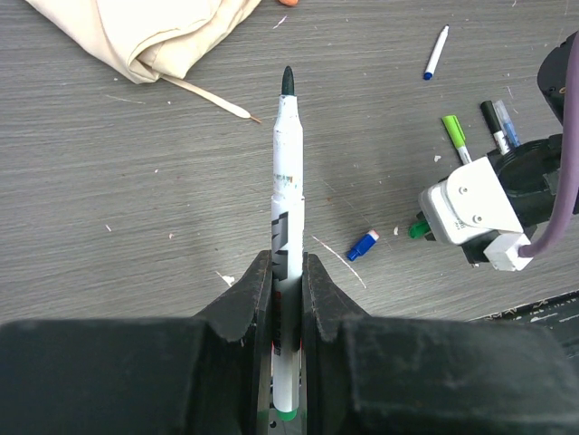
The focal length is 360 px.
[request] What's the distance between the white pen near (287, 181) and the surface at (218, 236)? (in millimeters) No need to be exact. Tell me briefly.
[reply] Around 263 millimetres.
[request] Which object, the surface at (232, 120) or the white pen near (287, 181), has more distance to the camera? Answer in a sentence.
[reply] The surface at (232, 120) is further away.
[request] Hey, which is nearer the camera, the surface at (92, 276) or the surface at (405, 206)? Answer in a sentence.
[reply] The surface at (92, 276) is nearer.
